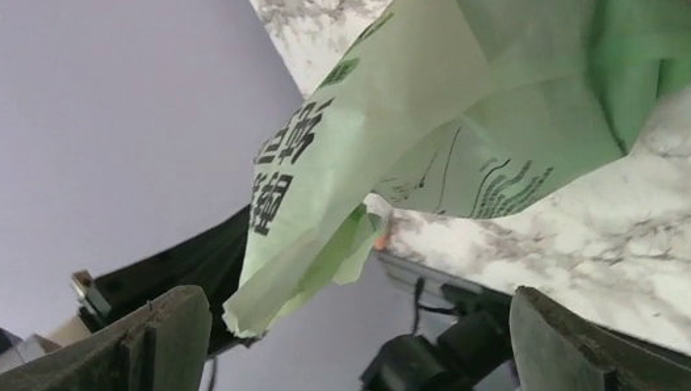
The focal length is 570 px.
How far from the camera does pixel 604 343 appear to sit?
0.098 m

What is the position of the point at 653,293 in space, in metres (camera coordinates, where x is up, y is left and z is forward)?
(-0.062, -0.196, 0.347)

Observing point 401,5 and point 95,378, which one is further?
point 401,5

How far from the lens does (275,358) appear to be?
2.682 ft

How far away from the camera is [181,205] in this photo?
2.510ft

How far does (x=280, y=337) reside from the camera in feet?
2.689

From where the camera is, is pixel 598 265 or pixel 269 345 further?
pixel 269 345

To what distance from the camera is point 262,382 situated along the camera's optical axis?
0.813 meters

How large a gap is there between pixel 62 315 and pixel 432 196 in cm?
62.7

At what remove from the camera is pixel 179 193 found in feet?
2.505

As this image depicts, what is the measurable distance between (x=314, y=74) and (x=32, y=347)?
0.452m

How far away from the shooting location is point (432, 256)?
0.658 m

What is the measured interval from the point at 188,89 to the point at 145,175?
0.407ft

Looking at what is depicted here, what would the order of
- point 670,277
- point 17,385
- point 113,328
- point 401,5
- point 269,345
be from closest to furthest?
point 17,385 < point 113,328 < point 401,5 < point 670,277 < point 269,345

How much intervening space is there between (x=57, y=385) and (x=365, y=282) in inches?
31.03

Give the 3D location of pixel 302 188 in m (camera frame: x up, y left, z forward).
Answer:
(0.002, 0.014, 0.189)

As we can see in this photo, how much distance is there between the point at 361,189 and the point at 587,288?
0.293 m

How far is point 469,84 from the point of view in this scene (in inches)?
7.91

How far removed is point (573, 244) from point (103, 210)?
578 mm

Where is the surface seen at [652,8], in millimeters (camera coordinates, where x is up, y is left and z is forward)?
(74, -121, 221)

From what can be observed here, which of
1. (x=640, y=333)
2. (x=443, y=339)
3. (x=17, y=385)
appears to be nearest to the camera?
(x=17, y=385)

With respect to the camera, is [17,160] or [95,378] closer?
[95,378]

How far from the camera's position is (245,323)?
18.6 centimetres
